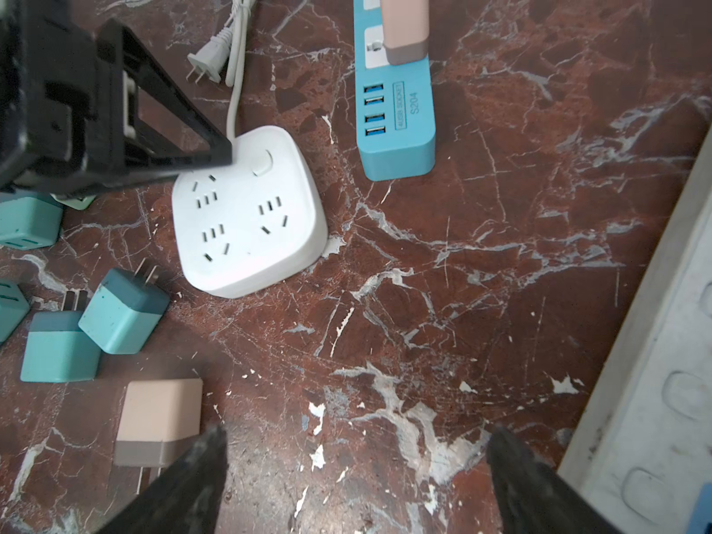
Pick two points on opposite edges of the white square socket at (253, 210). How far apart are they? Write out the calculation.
Real size ≈ 9.9 cm
Edge pixels: (176, 243), (314, 185)
Apparent size = √((314 − 176)² + (243 − 185)²) = 150 px
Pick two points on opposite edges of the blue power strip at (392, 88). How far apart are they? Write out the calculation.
Real size ≈ 4.9 cm
Edge pixels: (355, 90), (430, 88)
Apparent size = √((430 − 355)² + (90 − 88)²) = 75 px
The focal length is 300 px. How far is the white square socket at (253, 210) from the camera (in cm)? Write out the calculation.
Distance from the camera = focal length × real size / apparent size = 300 × 9.9 / 150 = 19.8 cm
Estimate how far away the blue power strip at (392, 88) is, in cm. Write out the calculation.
Distance from the camera = focal length × real size / apparent size = 300 × 4.9 / 75 = 19.6 cm
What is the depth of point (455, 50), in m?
0.229
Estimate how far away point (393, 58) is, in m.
0.194
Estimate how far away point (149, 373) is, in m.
0.218
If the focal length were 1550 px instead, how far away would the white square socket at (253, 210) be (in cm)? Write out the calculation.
Distance from the camera = focal length × real size / apparent size = 1550 × 9.9 / 150 = 102.3 cm
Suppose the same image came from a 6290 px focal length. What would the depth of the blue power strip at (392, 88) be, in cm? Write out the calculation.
Distance from the camera = focal length × real size / apparent size = 6290 × 4.9 / 75 = 410.9 cm
